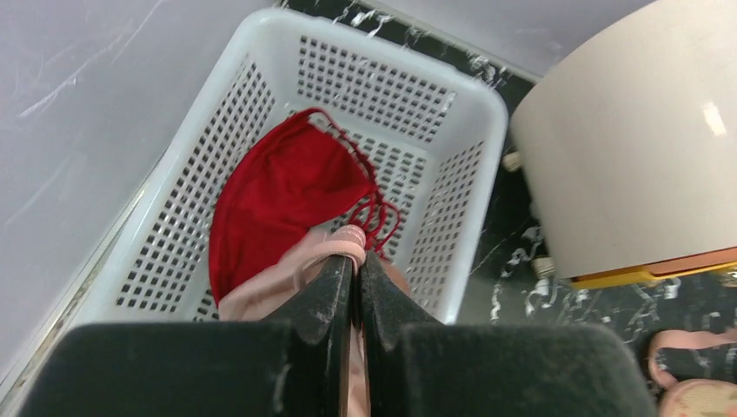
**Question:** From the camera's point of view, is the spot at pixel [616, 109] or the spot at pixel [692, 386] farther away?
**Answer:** the spot at pixel [692, 386]

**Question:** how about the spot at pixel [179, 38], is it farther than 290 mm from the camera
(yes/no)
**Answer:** yes

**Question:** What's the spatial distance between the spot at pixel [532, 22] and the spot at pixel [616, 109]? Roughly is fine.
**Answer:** roughly 253 mm

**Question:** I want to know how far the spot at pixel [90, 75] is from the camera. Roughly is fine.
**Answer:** roughly 299 mm

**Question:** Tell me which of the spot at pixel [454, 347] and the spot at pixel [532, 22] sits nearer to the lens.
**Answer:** the spot at pixel [454, 347]

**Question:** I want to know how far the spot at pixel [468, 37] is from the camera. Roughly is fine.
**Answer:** roughly 496 mm

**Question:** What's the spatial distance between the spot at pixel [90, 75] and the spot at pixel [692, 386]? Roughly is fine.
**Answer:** roughly 626 mm

